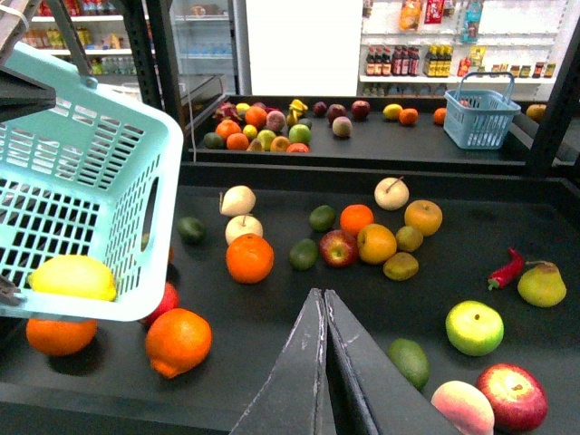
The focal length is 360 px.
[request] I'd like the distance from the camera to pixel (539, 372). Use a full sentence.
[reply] The distance from the camera to pixel (539, 372) is 21.4 in.
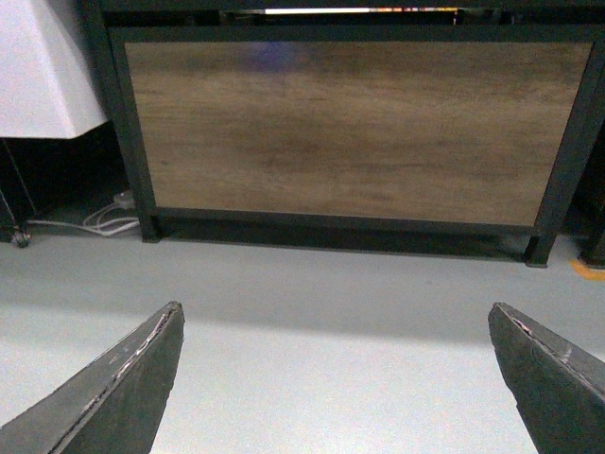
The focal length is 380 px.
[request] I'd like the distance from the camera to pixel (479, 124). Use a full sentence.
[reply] The distance from the camera to pixel (479, 124) is 32.9 in.
